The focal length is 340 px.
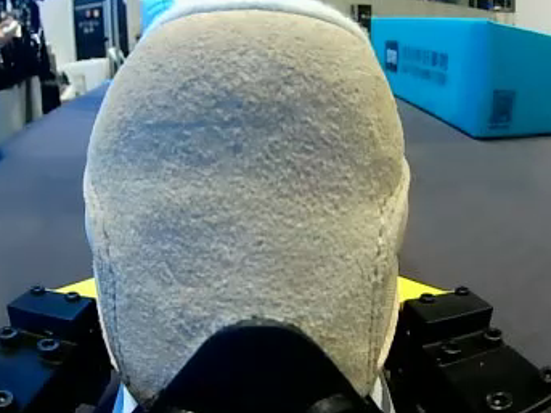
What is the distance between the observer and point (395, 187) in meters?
0.069

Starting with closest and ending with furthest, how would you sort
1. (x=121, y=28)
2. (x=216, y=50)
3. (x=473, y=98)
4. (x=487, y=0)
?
(x=216, y=50) < (x=473, y=98) < (x=121, y=28) < (x=487, y=0)

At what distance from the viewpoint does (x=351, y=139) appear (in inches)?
2.49

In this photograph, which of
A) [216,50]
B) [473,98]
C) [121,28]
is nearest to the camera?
[216,50]

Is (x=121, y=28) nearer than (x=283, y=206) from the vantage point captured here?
No

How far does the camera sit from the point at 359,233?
0.065m

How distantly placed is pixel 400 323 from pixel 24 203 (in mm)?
280

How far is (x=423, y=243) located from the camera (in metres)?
0.192

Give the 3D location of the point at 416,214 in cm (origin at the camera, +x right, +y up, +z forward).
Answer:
(9.8, -0.8, 22.0)

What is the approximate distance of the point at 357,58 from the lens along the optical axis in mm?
64

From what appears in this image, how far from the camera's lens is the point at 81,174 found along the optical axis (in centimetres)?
27.8

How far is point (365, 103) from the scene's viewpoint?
6.5 centimetres

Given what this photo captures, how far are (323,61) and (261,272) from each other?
41 mm

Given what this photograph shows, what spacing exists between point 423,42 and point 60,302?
0.517 metres

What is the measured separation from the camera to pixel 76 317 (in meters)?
0.073

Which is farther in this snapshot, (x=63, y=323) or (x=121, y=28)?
(x=121, y=28)

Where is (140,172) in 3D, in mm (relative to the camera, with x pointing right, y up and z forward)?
(-26, 6, 62)

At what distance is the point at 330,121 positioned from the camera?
0.062 metres

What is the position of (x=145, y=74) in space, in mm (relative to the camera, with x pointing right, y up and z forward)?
(-26, 25, 59)

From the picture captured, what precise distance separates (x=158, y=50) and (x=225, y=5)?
0.055 feet

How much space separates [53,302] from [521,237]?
0.250 m

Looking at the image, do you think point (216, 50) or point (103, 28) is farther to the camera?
point (103, 28)

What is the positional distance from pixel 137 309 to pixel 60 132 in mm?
451
